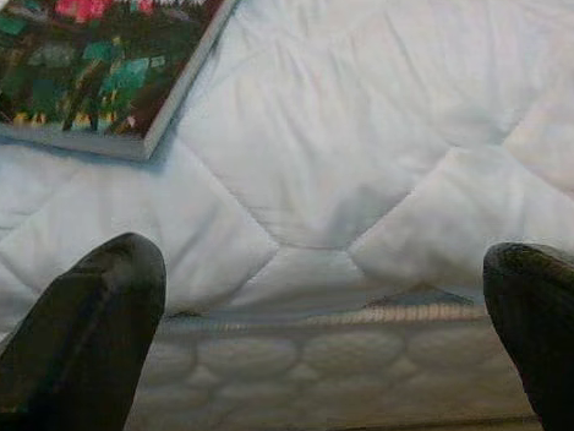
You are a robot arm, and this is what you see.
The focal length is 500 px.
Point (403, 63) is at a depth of 12 inches.
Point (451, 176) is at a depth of 11 inches.
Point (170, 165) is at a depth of 11 inches.
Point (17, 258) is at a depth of 10 inches.
